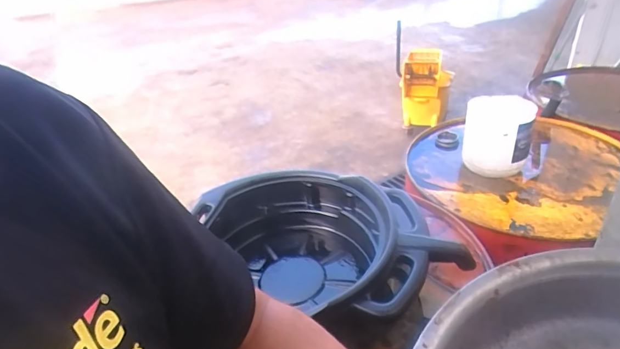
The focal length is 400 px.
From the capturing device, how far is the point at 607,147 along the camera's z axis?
965mm

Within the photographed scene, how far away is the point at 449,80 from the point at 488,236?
1.99 m

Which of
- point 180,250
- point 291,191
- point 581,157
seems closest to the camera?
point 180,250

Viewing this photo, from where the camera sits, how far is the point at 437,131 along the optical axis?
108.6cm

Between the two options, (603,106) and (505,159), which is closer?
(505,159)

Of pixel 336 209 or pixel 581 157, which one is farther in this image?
pixel 581 157

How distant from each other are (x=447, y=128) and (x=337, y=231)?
0.51m

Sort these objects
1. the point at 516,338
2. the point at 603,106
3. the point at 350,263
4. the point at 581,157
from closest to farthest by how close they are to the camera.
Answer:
the point at 516,338, the point at 350,263, the point at 581,157, the point at 603,106

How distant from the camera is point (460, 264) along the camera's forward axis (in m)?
0.58

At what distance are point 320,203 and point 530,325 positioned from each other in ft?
1.46

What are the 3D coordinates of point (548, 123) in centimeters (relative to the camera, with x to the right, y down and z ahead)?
(69.5, -14.7, 111.1)

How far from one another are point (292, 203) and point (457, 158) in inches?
17.63

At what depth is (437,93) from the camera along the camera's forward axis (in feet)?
8.50

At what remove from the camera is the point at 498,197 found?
835 mm

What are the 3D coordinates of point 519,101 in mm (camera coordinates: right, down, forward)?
(485, -168, 891)

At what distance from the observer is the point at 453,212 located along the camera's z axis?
84.1 cm

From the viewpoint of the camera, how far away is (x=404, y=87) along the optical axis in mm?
2749

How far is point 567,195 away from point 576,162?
0.546 ft

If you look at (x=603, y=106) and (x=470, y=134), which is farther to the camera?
(x=603, y=106)

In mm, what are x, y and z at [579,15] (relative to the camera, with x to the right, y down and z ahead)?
(1438, -850, 2044)

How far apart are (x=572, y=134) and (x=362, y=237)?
73.8 cm

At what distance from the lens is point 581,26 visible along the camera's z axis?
2108 mm

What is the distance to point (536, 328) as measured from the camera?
1.632 feet
